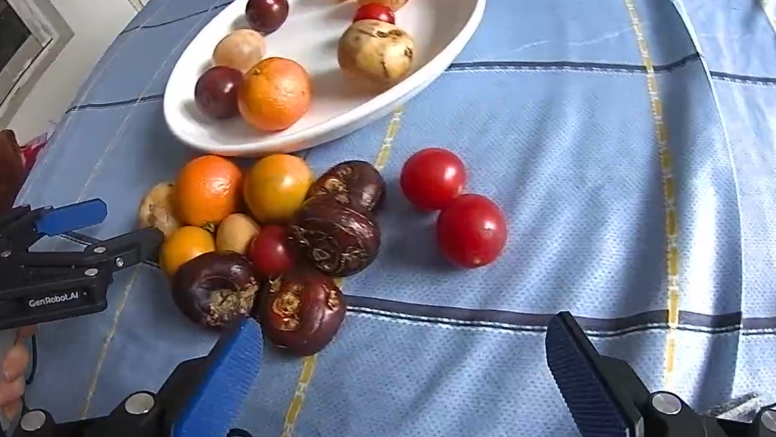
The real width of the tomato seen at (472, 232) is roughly 30 mm.
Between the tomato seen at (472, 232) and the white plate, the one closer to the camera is the tomato.
